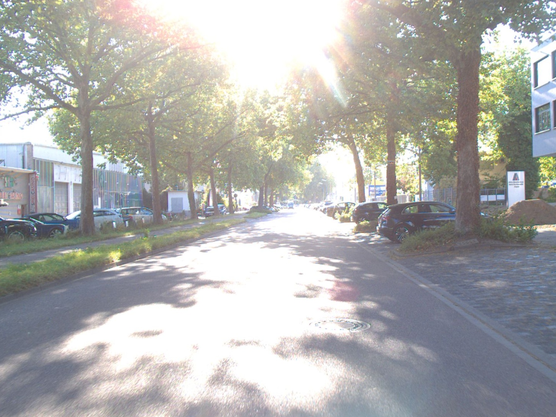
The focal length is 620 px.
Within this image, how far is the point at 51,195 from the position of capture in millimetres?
61852

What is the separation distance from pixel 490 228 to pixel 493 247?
1.05 m

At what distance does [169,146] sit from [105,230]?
28.1 m

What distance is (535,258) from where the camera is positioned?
1362 cm

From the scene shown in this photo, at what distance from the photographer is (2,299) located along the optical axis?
35.6ft

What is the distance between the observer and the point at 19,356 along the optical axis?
6.62 meters

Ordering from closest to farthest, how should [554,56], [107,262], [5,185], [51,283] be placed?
1. [51,283]
2. [107,262]
3. [554,56]
4. [5,185]

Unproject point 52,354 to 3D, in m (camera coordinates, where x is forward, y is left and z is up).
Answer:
(6.60, 2.35, -1.45)

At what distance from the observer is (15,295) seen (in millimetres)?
11317

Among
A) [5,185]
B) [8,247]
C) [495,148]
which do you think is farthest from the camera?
[495,148]

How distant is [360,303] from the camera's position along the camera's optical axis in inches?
358

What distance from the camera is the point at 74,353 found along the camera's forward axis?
6.67m

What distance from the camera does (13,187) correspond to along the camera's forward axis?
5385cm

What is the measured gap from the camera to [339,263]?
49.6ft

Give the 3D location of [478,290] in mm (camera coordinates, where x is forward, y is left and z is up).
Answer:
(9955, -3299, -1289)

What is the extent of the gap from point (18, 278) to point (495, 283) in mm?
8813

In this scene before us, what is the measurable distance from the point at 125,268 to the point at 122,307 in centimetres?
660

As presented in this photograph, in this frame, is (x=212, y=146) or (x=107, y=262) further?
(x=212, y=146)

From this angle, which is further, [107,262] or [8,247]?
[8,247]

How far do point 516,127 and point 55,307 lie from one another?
7018cm

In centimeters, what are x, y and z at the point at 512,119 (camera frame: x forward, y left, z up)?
(7132, -2787, 1013)

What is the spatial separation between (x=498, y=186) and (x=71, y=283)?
7089 centimetres

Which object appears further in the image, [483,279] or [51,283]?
[51,283]
